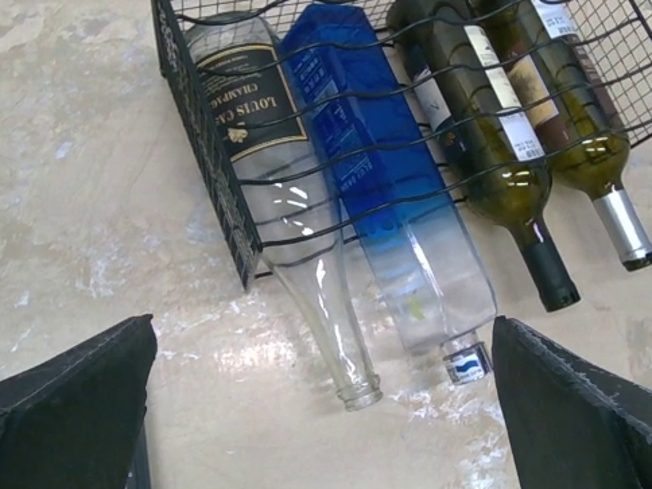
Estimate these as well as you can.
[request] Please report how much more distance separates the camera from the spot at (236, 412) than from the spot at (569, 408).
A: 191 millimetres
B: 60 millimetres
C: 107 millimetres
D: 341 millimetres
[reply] D
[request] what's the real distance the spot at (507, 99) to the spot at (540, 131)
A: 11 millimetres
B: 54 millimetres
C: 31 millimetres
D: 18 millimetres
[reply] B
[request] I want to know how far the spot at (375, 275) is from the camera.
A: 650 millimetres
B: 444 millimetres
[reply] B
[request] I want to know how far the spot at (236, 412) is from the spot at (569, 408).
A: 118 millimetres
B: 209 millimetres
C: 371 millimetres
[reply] C
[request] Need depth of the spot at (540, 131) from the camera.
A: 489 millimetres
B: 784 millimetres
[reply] A
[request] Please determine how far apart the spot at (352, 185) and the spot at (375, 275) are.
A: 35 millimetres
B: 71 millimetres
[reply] B
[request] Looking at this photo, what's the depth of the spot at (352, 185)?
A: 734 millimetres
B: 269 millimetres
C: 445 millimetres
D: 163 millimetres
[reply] C
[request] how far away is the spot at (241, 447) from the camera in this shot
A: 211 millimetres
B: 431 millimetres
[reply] B
